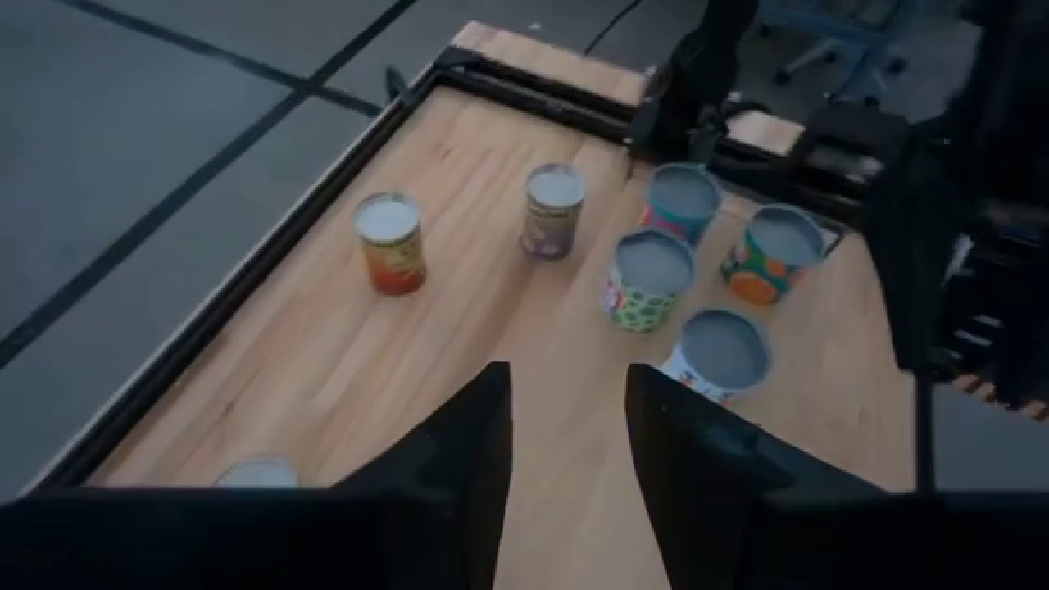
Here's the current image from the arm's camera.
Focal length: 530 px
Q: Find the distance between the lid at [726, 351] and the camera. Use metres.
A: 0.376 m
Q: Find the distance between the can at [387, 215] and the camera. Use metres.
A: 0.547 m
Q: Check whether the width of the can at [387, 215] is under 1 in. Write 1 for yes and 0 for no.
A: 0
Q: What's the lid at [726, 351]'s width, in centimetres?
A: 6.2 cm
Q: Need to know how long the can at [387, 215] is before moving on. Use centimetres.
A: 11.2 cm
